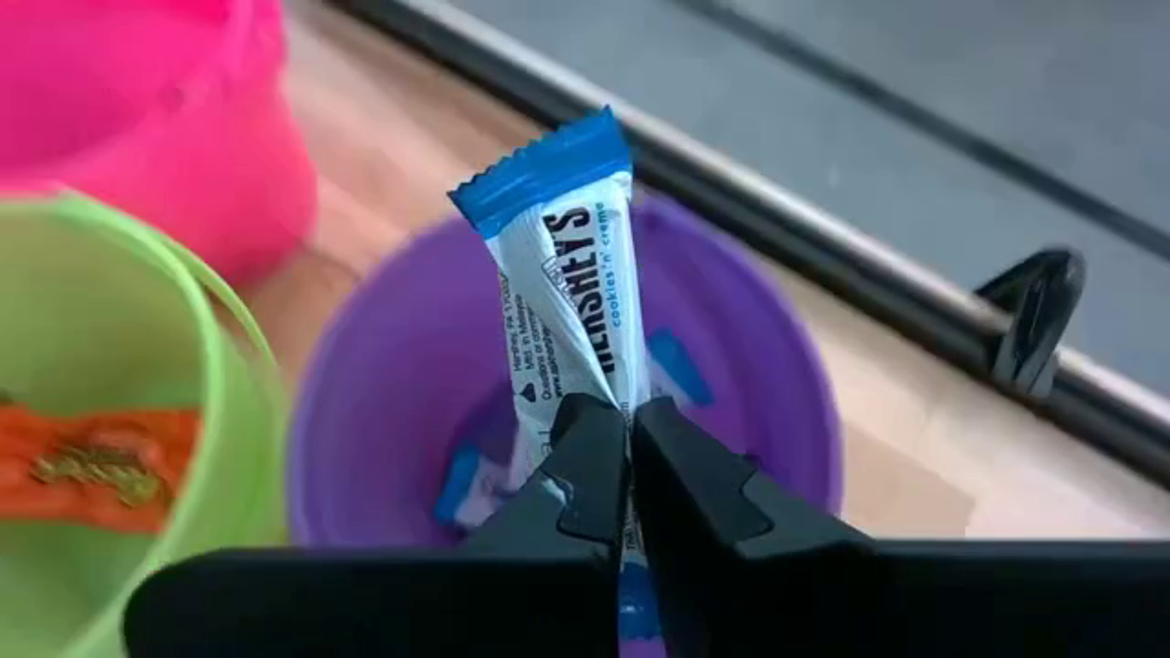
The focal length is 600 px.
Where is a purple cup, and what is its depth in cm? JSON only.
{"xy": [408, 373], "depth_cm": 20.9}
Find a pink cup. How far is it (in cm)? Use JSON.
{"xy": [148, 121], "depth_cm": 19.1}
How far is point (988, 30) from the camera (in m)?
1.553
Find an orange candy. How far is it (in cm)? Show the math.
Position in the image: (92, 466)
Edges: (96, 524), (99, 413)
Size in the image = √((99 - 96)² + (524 - 413)²) = 111 px
Physical size ≈ 4.3 cm
Depth = focal length × physical size / size in the image = 600 × 4.3 / 111 = 23.2 cm
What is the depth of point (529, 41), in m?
1.488
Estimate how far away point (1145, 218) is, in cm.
135.1
